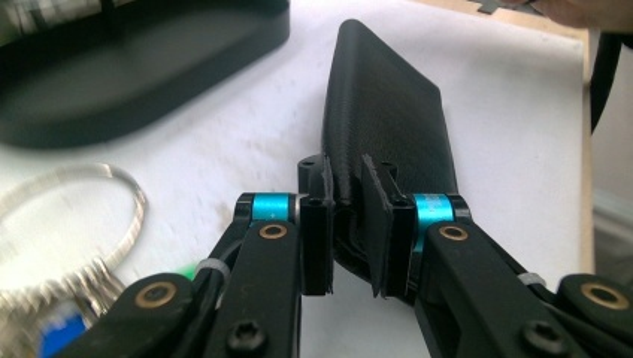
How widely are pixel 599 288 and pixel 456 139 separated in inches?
7.62

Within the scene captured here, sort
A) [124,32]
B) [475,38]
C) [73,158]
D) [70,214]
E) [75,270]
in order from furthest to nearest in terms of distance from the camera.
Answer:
1. [475,38]
2. [124,32]
3. [73,158]
4. [70,214]
5. [75,270]

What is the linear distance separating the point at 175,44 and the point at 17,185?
0.646 ft

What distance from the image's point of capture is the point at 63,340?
0.127 metres

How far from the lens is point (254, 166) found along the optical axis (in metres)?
0.212

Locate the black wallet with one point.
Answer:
(385, 112)

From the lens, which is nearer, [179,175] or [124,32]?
[179,175]

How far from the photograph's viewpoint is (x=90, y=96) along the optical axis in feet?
0.853

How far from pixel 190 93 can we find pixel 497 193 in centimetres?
23.1

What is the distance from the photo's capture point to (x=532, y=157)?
22.9 cm

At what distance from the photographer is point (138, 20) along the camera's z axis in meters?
0.341

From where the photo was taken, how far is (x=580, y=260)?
17.4 centimetres

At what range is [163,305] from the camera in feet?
0.177

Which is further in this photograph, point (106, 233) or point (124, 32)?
point (124, 32)

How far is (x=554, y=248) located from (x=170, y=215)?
0.705 ft

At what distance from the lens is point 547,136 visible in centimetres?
24.6

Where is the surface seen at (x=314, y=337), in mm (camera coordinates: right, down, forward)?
(-1, 70, 142)

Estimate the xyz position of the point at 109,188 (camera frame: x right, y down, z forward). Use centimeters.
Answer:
(-12.5, 0.6, 19.5)
